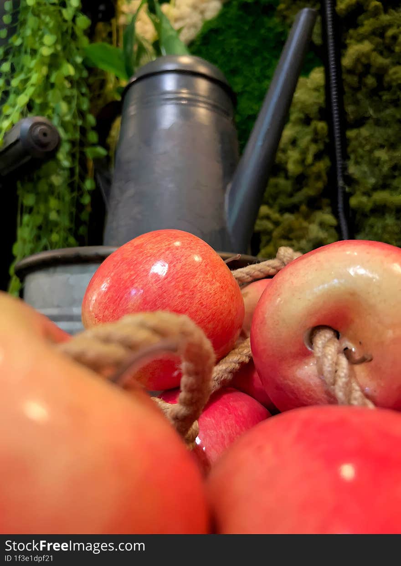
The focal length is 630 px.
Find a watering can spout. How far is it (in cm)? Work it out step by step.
Position in the image: (265, 137)
Edges: (233, 247), (308, 8)
Span in pixels = √((308 − 233)² + (247 − 8)²) = 250 px
Physical span ≈ 23.6 cm
Distance from the camera = focal length × physical span / span in pixels = 630 × 23.6 / 250 = 59.5 cm
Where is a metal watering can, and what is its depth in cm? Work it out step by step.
Position in the image: (197, 149)
Edges: (119, 246), (307, 8)
Span in pixels = √((307 − 119)² + (246 − 8)²) = 303 px
Physical span ≈ 29.9 cm
Distance from the camera = focal length × physical span / span in pixels = 630 × 29.9 / 303 = 62.2 cm
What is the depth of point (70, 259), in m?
0.55
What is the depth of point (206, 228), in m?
0.60
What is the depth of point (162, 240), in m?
0.42
